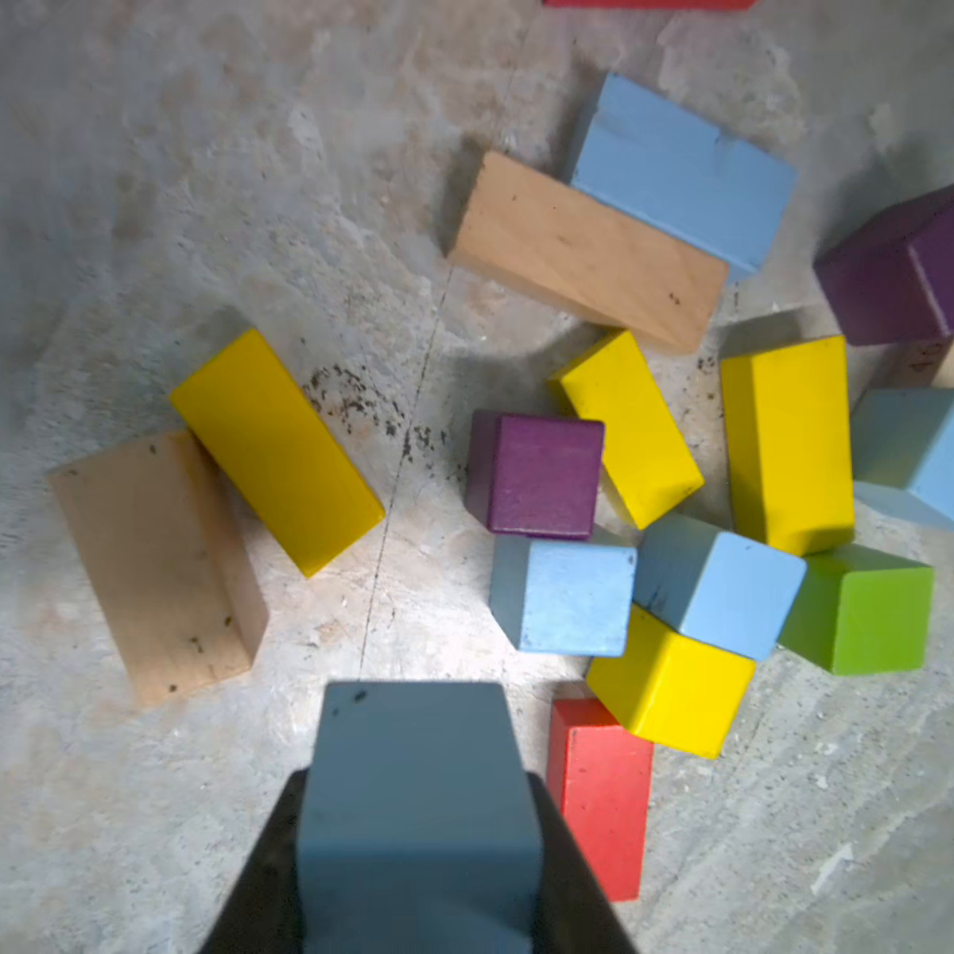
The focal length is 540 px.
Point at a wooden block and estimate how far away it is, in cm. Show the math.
Location: (541, 236)
Opposite edges: (468, 204), (711, 316)
Size in the image = √((711 - 468)² + (316 - 204)²) = 268 px
Physical size ≈ 7.5 cm
Distance = focal length × physical size / size in the image = 540 × 7.5 / 268 = 15.1 cm
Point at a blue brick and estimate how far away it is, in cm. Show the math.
Location: (653, 160)
Opposite edges: (578, 124), (776, 230)
Size in the image = √((776 - 578)² + (230 - 124)²) = 225 px
Physical size ≈ 6.2 cm
Distance = focal length × physical size / size in the image = 540 × 6.2 / 225 = 14.9 cm
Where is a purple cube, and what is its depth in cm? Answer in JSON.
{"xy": [934, 256], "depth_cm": 14.0}
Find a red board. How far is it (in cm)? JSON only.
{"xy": [600, 760], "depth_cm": 16.8}
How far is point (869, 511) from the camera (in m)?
0.18
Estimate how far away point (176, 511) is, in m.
0.13
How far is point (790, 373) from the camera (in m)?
0.16
